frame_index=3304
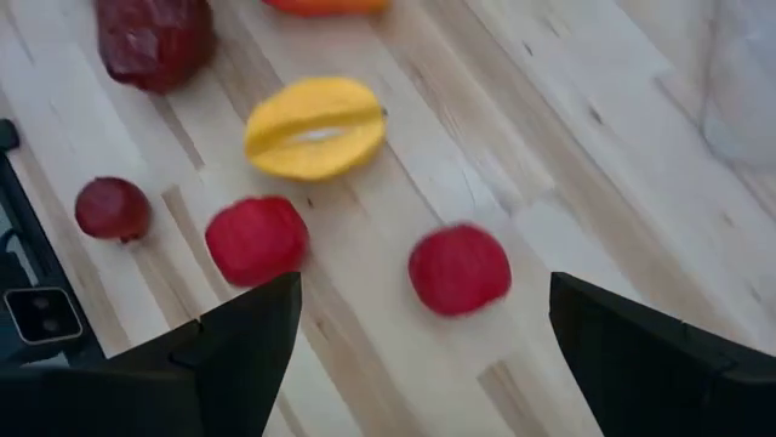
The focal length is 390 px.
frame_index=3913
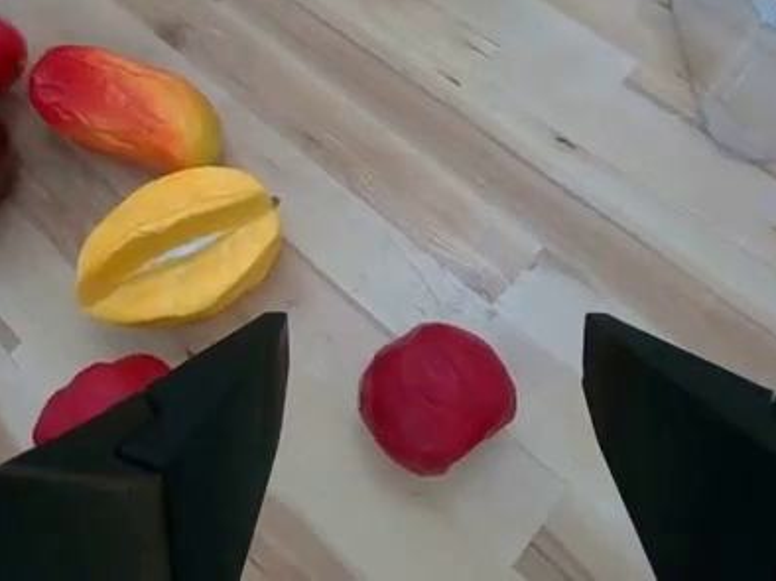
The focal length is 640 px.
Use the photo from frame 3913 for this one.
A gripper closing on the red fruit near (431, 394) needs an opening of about 6.1 cm.
